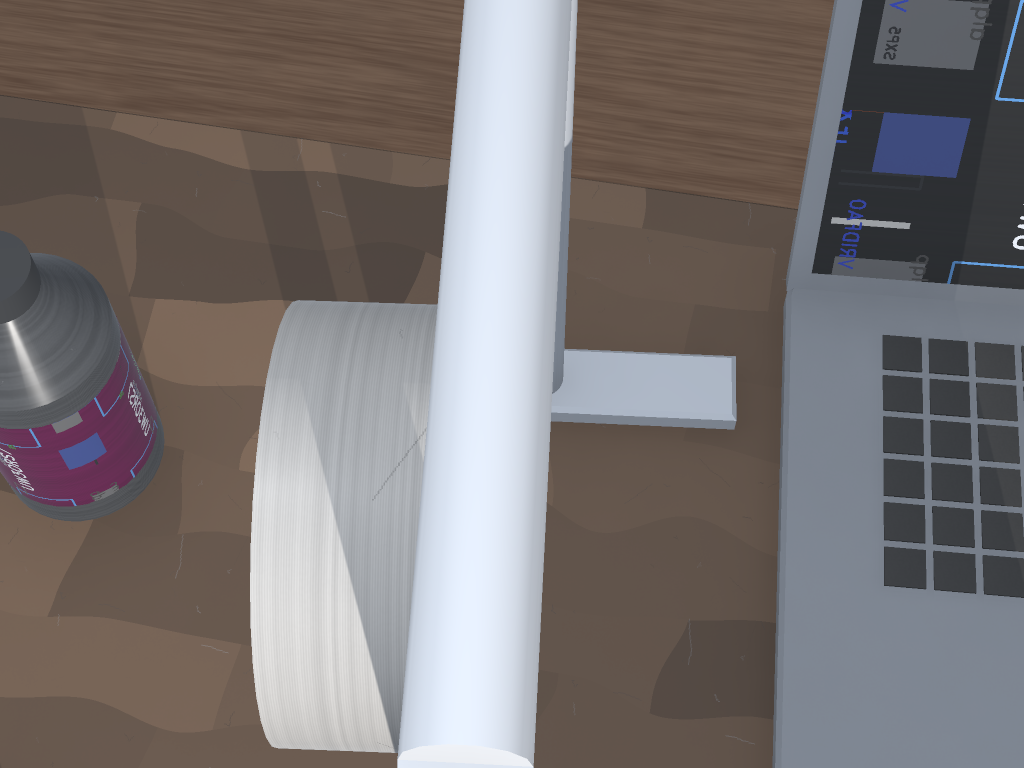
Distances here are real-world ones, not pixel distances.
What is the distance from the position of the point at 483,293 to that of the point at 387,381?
90 millimetres

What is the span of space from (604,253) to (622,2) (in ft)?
3.127

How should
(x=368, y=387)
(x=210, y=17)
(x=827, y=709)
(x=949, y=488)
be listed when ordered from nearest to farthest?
1. (x=368, y=387)
2. (x=827, y=709)
3. (x=949, y=488)
4. (x=210, y=17)

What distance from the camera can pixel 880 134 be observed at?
25.59 inches

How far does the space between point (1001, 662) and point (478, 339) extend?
1.472 ft

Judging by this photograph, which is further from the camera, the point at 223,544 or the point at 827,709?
the point at 223,544

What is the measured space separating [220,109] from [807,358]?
3.270ft

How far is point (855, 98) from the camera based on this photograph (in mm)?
640

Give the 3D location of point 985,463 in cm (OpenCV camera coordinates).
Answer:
(18.9, 3.2, 66.7)

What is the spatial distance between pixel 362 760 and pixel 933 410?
0.267 metres

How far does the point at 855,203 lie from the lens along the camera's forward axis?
67.3cm

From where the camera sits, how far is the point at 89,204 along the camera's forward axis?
0.743 metres

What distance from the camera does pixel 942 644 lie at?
63.2 cm

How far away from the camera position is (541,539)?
230 mm

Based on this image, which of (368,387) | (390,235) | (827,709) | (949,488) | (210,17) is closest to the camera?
(368,387)

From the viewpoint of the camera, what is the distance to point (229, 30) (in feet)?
5.297

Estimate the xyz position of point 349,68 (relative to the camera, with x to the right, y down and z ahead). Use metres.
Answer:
(-0.155, -0.301, 1.592)

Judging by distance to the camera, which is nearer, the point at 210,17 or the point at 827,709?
the point at 827,709

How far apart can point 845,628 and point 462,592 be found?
0.442 m

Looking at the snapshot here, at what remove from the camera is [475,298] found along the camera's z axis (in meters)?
0.241

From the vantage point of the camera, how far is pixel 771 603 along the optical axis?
0.653 metres

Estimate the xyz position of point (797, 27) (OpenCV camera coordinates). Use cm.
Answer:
(27.5, -34.4, 161.0)

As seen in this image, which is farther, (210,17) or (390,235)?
(210,17)
